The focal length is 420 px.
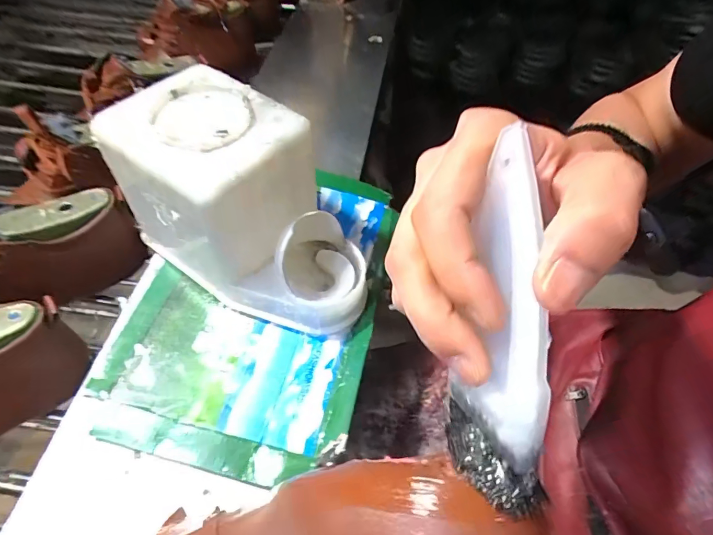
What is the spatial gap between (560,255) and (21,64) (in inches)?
45.86

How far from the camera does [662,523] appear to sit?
11.23 inches

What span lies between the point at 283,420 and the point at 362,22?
915 mm

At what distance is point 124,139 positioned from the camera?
34.3cm

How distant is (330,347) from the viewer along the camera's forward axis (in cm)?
41.4

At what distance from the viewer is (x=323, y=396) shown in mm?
389

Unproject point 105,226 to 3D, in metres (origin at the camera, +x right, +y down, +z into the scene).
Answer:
(-0.270, -0.044, 0.447)

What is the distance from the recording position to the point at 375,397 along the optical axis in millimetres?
494

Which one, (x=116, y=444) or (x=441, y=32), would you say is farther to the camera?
(x=441, y=32)

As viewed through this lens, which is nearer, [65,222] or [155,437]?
[155,437]

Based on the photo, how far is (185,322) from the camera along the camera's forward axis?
1.382 ft

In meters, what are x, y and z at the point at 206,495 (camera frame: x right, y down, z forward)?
(-0.124, 0.188, 0.343)

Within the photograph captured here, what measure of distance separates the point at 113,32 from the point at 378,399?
1.234 m

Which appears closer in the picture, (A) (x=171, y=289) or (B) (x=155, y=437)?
(B) (x=155, y=437)

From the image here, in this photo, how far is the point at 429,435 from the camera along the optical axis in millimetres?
471

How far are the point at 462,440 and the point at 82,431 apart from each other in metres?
0.345

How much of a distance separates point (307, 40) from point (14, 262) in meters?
0.746

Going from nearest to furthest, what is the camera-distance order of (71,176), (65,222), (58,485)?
(58,485)
(65,222)
(71,176)

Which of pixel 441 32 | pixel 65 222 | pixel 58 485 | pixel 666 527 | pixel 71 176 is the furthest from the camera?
pixel 441 32

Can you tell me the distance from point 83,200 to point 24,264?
0.083 m

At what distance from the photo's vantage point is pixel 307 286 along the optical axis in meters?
0.413

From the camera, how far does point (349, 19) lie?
37.98 inches

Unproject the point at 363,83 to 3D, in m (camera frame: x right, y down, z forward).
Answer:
(0.018, -0.499, 1.125)
